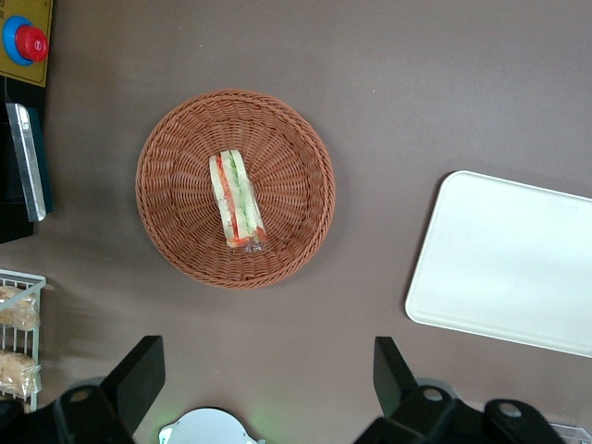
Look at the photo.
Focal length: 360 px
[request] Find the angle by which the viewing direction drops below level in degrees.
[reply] about 78 deg
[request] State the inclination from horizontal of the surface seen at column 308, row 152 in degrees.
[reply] about 61 deg
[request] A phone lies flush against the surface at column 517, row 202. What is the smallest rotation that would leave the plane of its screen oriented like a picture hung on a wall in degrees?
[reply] about 89 deg
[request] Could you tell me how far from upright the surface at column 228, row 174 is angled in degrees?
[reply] about 47 deg
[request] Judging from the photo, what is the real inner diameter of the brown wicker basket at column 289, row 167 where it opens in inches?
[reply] about 10.8 in
